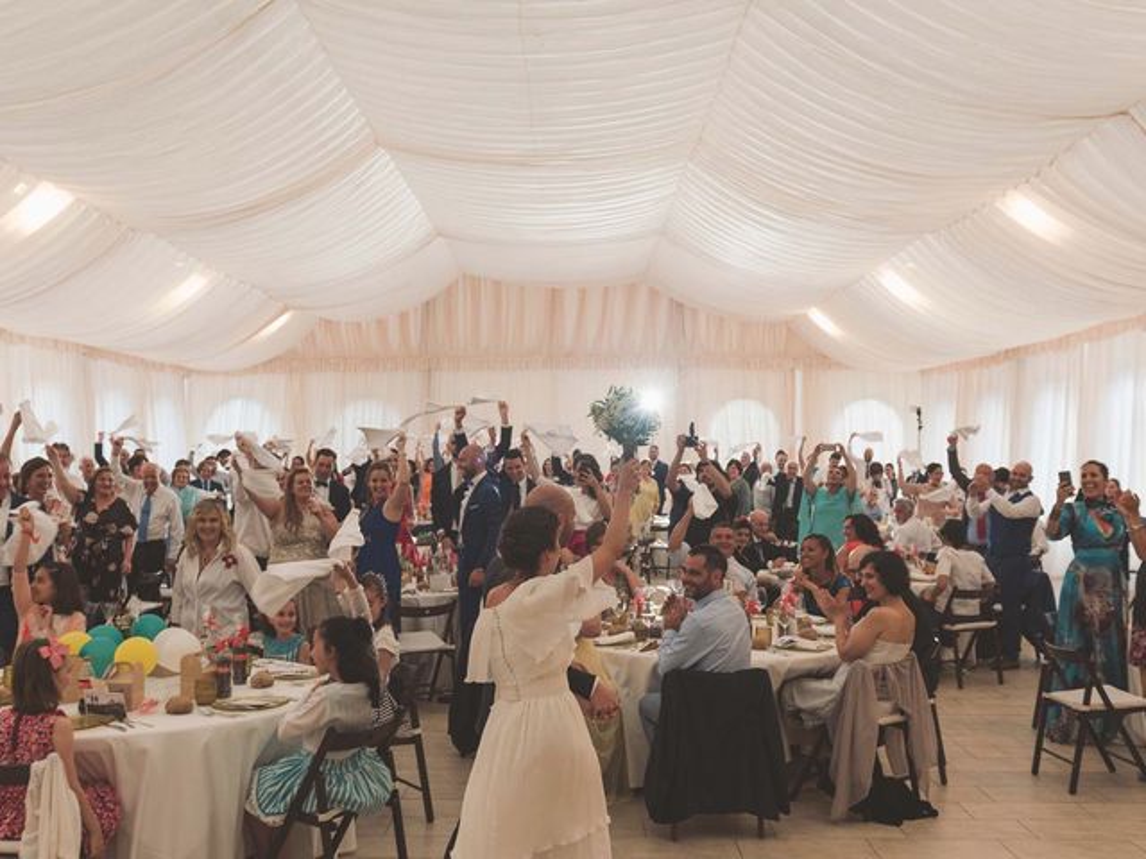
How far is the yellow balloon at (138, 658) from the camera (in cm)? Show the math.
Edge pixels: (114, 655), (158, 655)
True size ≈ 17.8 cm
Apparent size = 158 - 114 = 44 px
Focal length ≈ 1130 px
Distance from the camera = focal length × true size / apparent size = 1130 × 17.8 / 44 = 457.1 cm
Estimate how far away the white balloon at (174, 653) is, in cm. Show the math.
Edge pixels: (155, 648), (202, 648)
True size ≈ 20.4 cm
Apparent size = 202 - 155 = 47 px
Distance from the camera = focal length × true size / apparent size = 1130 × 20.4 / 47 = 490.5 cm
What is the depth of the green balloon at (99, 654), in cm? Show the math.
Edge pixels: (109, 639), (92, 675)
True size ≈ 16.6 cm
Apparent size = √((109 - 92)² + (675 - 639)²) = 40 px
Distance from the camera = focal length × true size / apparent size = 1130 × 16.6 / 40 = 468.9 cm
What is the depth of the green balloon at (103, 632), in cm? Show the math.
Edge pixels: (87, 630), (123, 635)
True size ≈ 15.5 cm
Apparent size = √((123 - 87)² + (635 - 630)²) = 36 px
Distance from the camera = focal length × true size / apparent size = 1130 × 15.5 / 36 = 486.5 cm
